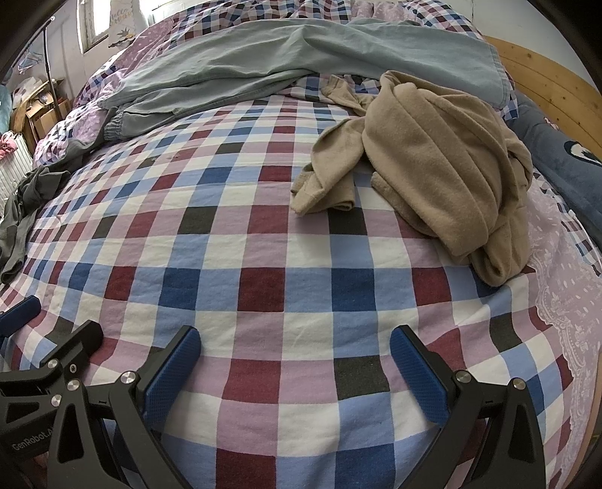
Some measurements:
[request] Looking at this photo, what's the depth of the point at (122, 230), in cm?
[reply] It's 14.2 cm away.
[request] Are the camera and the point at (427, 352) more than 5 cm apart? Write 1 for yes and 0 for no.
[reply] 1
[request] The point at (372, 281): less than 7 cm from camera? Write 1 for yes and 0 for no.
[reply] 0
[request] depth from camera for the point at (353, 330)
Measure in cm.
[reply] I'd say 10.8 cm.
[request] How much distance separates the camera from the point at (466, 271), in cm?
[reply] That's 12.3 cm.
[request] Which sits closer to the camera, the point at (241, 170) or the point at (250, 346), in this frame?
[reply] The nearer one is the point at (250, 346).
